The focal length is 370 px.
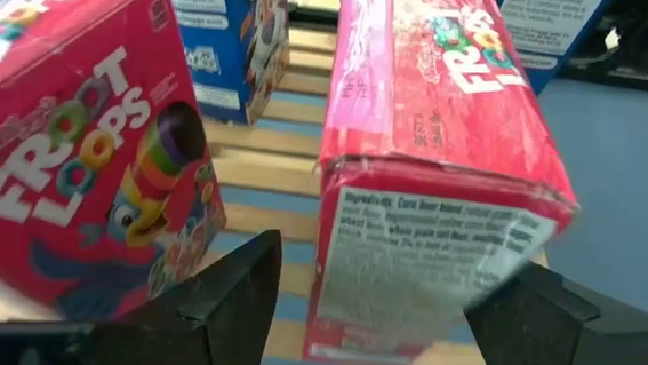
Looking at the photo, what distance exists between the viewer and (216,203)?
0.16 meters

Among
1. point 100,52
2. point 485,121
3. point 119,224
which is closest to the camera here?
point 485,121

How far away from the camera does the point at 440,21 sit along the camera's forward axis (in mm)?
80

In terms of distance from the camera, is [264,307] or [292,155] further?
[292,155]

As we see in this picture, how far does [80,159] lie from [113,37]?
0.03 m

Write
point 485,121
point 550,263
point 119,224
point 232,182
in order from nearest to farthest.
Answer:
point 485,121 → point 119,224 → point 232,182 → point 550,263

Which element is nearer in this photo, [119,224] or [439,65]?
[439,65]

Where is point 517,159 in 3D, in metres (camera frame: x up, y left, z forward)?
(0.004, -0.030, 0.057)

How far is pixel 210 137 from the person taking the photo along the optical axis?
0.21 metres

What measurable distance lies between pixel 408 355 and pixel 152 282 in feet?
0.31

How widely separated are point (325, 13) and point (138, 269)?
0.54 metres

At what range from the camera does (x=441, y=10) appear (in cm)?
8.3

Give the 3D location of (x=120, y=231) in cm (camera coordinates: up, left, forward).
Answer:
(-1.5, 6.0, 11.1)

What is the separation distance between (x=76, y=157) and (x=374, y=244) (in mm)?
71

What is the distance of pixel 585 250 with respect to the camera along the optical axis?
37.7 cm

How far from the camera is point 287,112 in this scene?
0.23 meters

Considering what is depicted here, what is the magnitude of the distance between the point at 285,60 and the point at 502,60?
0.629 ft

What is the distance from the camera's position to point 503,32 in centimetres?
8.1

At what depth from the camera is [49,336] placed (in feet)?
0.12

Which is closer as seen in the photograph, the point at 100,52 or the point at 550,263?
the point at 100,52

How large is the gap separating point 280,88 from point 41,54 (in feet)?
0.59

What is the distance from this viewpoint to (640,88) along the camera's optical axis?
1.776 ft

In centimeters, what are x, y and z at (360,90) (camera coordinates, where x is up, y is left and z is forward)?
(1.6, -0.7, 6.6)
